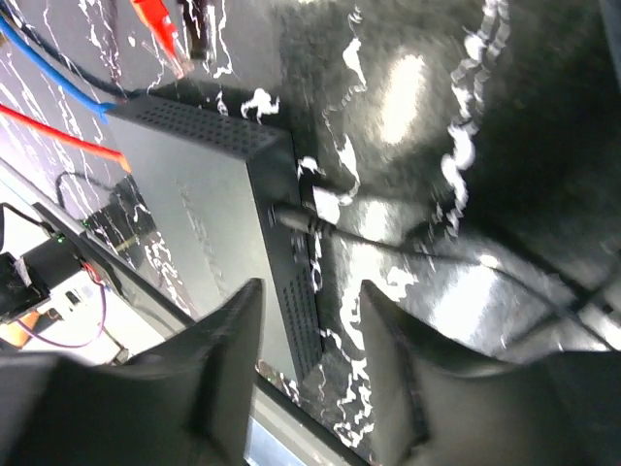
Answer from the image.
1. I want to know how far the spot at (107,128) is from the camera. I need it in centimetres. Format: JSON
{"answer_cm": 25.4}
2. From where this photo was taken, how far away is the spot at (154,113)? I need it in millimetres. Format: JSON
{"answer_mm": 173}
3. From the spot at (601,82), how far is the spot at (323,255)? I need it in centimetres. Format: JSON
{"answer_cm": 12.4}
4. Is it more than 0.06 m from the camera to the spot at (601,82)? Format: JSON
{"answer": true}
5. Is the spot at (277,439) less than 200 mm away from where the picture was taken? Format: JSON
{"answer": false}
